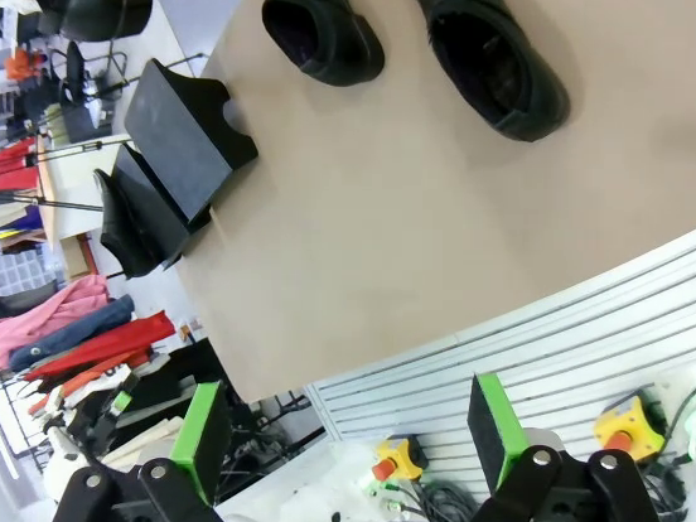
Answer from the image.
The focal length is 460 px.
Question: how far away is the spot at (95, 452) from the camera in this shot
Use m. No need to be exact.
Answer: Roughly 0.72 m

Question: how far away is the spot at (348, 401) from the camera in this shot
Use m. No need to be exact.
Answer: Roughly 1.00 m

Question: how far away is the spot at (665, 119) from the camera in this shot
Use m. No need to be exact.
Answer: Roughly 0.31 m

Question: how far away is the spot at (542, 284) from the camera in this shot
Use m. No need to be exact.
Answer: Roughly 0.45 m

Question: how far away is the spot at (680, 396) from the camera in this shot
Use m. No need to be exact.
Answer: Roughly 0.47 m

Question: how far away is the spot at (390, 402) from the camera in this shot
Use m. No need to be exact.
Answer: Roughly 0.90 m

